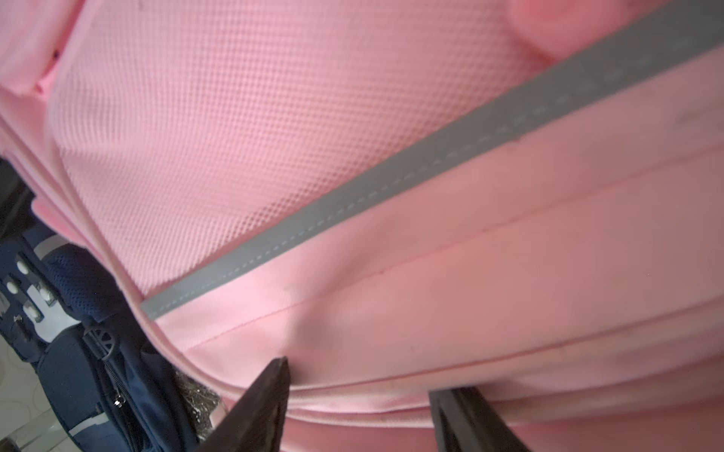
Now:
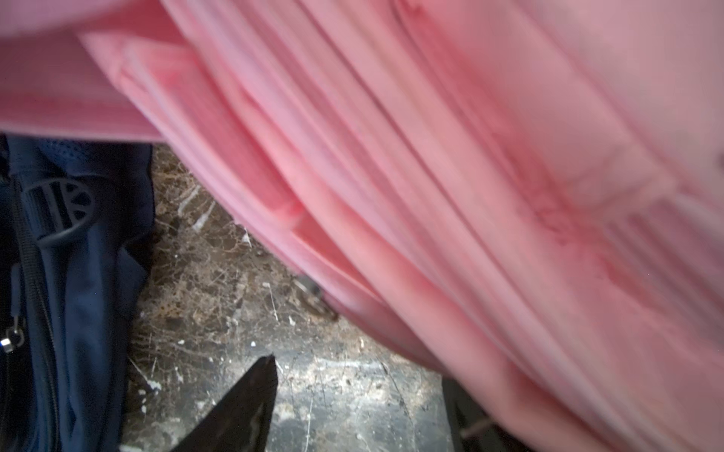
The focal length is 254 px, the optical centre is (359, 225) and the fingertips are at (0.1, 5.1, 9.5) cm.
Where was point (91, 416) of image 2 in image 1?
[165, 435]
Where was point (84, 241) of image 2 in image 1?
[121, 354]
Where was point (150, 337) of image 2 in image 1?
[185, 385]
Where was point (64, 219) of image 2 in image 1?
[104, 350]
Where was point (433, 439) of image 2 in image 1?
out of view
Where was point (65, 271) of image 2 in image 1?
[121, 369]
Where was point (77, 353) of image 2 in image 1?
[143, 408]
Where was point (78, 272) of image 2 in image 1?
[128, 370]
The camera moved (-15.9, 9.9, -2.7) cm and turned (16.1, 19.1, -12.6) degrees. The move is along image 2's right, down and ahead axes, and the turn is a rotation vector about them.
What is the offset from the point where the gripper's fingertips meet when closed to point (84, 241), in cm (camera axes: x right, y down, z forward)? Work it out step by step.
In image 1: (121, 354)
Lens distortion: small
Corrected for the turn = (121, 354) rotated by (-16.1, -19.1, 12.6) degrees = (-328, 473)
Shift in x = -328 - 84 = -412 px
Pixels from centre = -328 - 359 = -687 px
Depth = (focal length × move right - pixels from centre × move ahead) / shift = (254 × (-15.9) - (-687) × (-2.7)) / (-412) = (-4038.6 - 1854.9) / (-412) = -5893.5 / (-412) = 14.3 cm
Right of the camera = (x - centre x) × depth / focal length = (84 - 359) × 14.3 / 254 = -15.5 cm
Down from the camera = (y - centre y) × depth / focal length = (241 - 225) × 14.3 / 254 = 0.9 cm
Offset = (right, down, depth) - fingertips = (-15.5, 0.9, 14.3) - (0.1, 5.1, 9.5) = (-15.6, -4.2, 4.8) cm
If I closed now, would that point be between the fingertips? no
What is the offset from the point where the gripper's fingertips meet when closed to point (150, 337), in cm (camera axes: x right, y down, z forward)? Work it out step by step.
In image 1: (185, 385)
Lens distortion: small
Corrected for the turn = (185, 385) rotated by (-16.1, -19.1, 12.6) degrees = (-176, 545)
Shift in x = -176 - 150 = -326 px
Pixels from centre = -176 - 359 = -535 px
Depth = (focal length × move right - pixels from centre × move ahead) / shift = (254 × (-15.9) - (-535) × (-2.7)) / (-326) = (-4038.6 - 1444.5) / (-326) = -5483.1 / (-326) = 16.8 cm
Right of the camera ≈ -13.8 cm
Down from the camera ≈ 6.9 cm
Offset = (right, down, depth) - fingertips = (-13.8, 6.9, 16.8) - (0.1, 5.1, 9.5) = (-13.9, 1.8, 7.3) cm
If I closed now, would that point be between the fingertips? no
